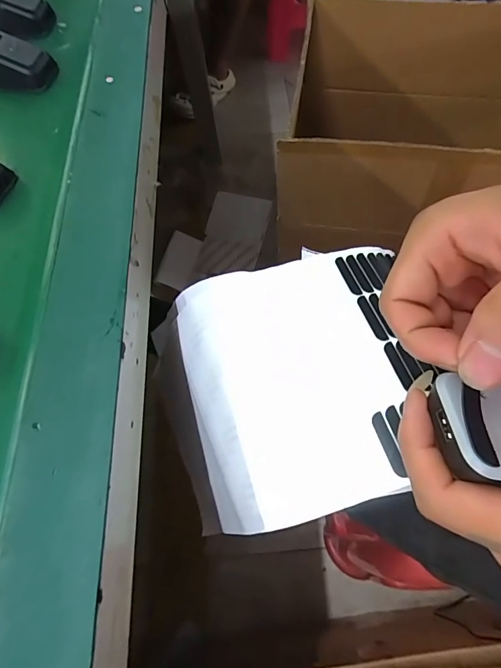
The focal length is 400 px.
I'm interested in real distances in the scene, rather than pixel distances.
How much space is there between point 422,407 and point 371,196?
1.625 feet

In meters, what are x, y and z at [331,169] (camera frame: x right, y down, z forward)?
(0.119, -0.240, 0.551)

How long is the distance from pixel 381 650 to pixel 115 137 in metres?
0.772

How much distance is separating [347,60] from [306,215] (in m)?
0.355

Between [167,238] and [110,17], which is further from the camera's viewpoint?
[167,238]

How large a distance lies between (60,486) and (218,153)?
3.560 ft

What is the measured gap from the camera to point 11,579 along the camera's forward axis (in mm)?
210

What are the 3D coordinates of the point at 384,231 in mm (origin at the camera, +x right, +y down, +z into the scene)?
(223, -174, 640)

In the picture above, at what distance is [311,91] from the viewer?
30.84 inches

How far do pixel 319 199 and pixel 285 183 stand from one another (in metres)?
0.062

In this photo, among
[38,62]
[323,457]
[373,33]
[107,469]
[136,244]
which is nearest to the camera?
[107,469]

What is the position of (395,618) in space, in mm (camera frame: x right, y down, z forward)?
(231, 444, 679)

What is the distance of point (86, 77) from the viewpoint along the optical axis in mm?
350

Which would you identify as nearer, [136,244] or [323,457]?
[323,457]

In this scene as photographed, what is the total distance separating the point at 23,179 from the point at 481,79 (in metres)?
0.822

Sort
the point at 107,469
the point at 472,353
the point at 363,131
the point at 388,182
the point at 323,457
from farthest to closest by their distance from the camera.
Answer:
the point at 363,131 → the point at 388,182 → the point at 323,457 → the point at 107,469 → the point at 472,353

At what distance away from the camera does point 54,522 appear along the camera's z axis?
0.714ft

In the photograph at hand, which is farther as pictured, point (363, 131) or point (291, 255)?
point (363, 131)

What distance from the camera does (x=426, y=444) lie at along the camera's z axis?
158 mm

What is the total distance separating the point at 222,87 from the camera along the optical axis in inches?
51.80

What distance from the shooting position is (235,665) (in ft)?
2.151

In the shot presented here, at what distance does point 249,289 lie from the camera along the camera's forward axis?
30.0 centimetres

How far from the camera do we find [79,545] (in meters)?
0.213
